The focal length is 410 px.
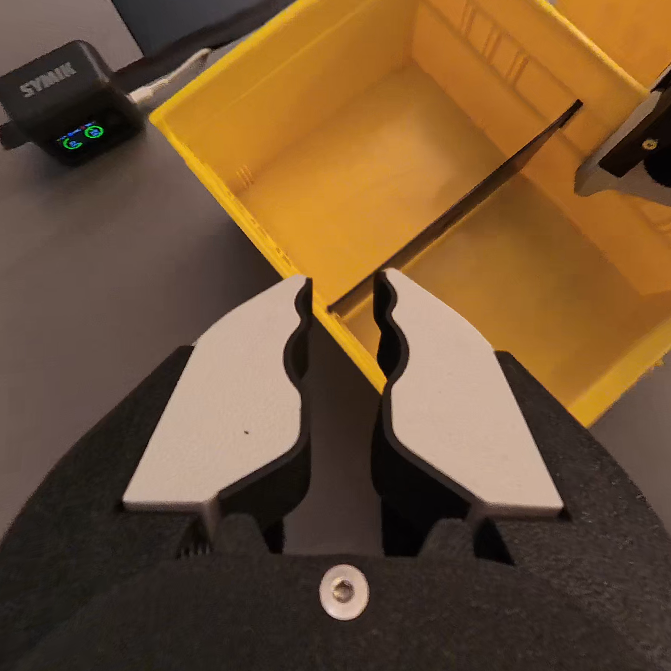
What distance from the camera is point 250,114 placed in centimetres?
26.4

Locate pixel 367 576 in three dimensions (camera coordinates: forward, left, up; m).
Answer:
(0.053, -0.004, -0.030)

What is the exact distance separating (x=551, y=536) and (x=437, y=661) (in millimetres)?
26

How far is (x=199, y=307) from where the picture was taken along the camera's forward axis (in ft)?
1.076

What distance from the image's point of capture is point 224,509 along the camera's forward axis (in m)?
0.066

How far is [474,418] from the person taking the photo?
7.8 centimetres

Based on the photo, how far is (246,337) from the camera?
0.098 meters

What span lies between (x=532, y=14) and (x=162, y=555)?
30.7 cm

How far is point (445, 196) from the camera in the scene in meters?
0.316

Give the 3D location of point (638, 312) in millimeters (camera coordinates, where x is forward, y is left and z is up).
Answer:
(294, -224, 19)

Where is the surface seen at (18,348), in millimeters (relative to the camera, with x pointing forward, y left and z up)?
(325, 243, -7)

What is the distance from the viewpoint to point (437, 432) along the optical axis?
0.075m

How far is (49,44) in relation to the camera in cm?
34.6

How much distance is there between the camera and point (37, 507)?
65mm
